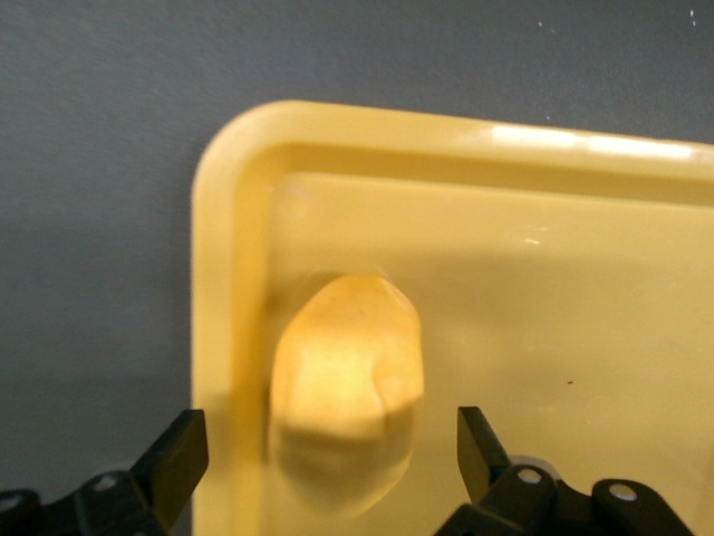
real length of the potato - 0.10 meters
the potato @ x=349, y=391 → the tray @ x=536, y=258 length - 0.11 meters
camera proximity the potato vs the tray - the potato
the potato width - 0.06 meters
